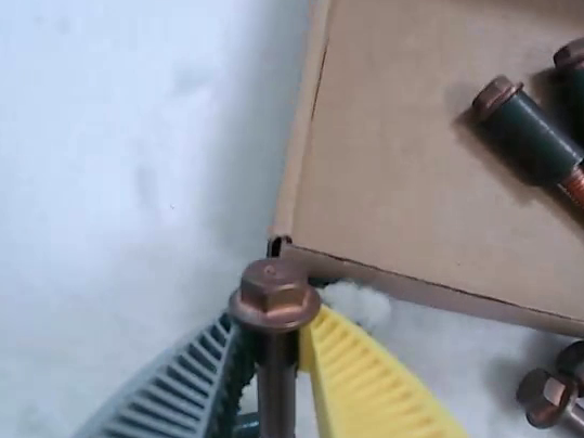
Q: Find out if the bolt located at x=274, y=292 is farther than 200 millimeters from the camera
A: No
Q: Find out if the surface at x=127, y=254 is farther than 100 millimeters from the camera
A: Yes
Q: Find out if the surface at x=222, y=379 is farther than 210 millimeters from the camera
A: No
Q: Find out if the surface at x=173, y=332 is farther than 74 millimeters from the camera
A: Yes
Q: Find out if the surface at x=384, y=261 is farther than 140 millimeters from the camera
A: Yes
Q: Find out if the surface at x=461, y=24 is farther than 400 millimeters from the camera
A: No
